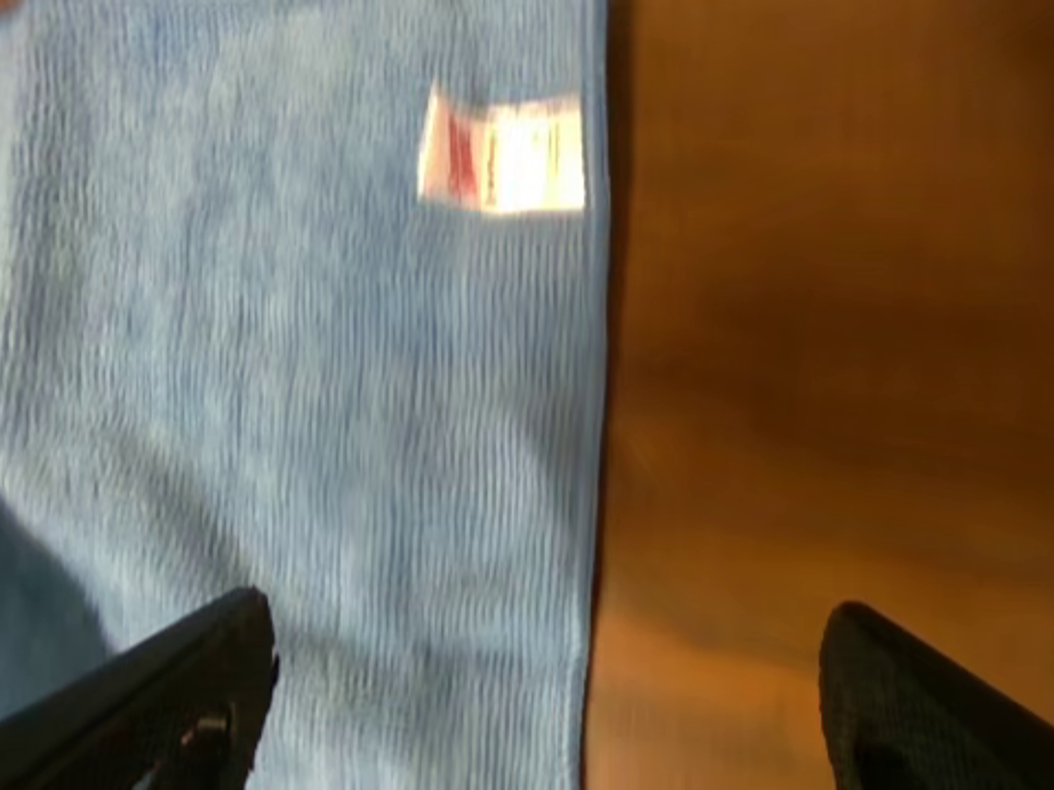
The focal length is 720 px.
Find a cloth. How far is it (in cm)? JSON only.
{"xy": [227, 369], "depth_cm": 16.4}
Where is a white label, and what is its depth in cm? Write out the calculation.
Pixel: (499, 154)
Opposite edges: (422, 147), (582, 158)
Size in the image = √((582 − 422)² + (158 − 147)²) = 160 px
Physical size ≈ 3.6 cm
Distance = focal length × physical size / size in the image = 720 × 3.6 / 160 = 16.2 cm
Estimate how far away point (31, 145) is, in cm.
18.0
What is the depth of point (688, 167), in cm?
15.2
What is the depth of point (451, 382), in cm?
15.6
